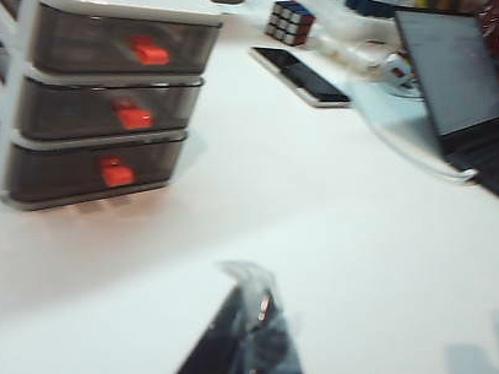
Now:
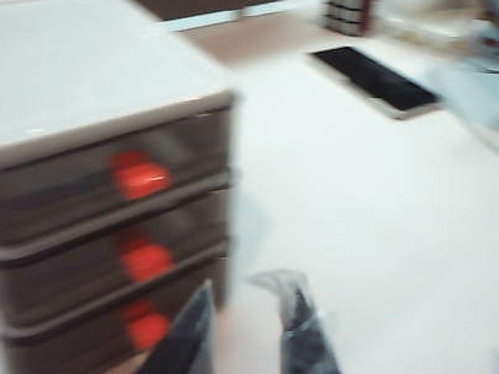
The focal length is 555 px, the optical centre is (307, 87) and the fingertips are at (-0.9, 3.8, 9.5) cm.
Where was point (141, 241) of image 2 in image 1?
[133, 105]
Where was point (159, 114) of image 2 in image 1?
[171, 15]
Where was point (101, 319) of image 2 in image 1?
[87, 157]
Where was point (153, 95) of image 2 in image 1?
[169, 2]
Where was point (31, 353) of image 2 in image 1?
[31, 167]
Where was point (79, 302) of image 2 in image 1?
[77, 136]
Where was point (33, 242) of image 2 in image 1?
[63, 76]
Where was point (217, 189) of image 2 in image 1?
[192, 86]
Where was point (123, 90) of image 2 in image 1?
out of view
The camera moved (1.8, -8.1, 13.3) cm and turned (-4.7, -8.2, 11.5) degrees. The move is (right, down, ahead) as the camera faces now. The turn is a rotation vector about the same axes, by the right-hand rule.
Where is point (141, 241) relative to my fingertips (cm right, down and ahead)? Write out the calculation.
Same point in image 1: (133, 105)
Lens distortion: small
Corrected for the turn = (133, 105) rotated by (4.7, 8.2, -11.5) degrees = (219, 85)
Disparity in y = 85 - 241 = -156 px
Pixels from centre = 85 - 87 = -2 px
Depth = (focal length * move down - pixels from centre * move ahead) / disparity = (555 * (-8.1) - (-2) * 13.3) / (-156) = (-4495.5 - (-26.6)) / (-156) = -4468.9 / (-156) = 28.6 cm
Right of the camera = (x - centre x) * depth / focal length = (141 - 307) * 28.6 / 555 = -8.6 cm
Down from the camera = (y - centre y) * depth / focal length = (241 - 87) * 28.6 / 555 = 7.9 cm
Offset = (right, down, depth) - fingertips = (-8.6, 7.9, 28.6) - (-0.9, 3.8, 9.5) = (-7.7, 4.1, 19.1) cm
Between the fingers? no
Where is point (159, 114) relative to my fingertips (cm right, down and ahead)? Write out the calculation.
Same point in image 1: (171, 15)
Lens distortion: small
Corrected for the turn = (171, 15) rotated by (4.7, 8.2, -11.5) degrees = (235, -9)
Disparity in y = -9 - 114 = -123 px
Pixels from centre = -9 - 87 = -96 px
Depth = (focal length * move down - pixels from centre * move ahead) / disparity = (555 * (-8.1) - (-96) * 13.3) / (-123) = (-4495.5 - (-1276.8)) / (-123) = -3218.7 / (-123) = 26.2 cm
Right of the camera = (x - centre x) * depth / focal length = (159 - 307) * 26.2 / 555 = -7.0 cm
Down from the camera = (y - centre y) * depth / focal length = (114 - 87) * 26.2 / 555 = 1.3 cm
Offset = (right, down, depth) - fingertips = (-7.0, 1.3, 26.2) - (-0.9, 3.8, 9.5) = (-6.1, -2.5, 16.7) cm
Between the fingers? no
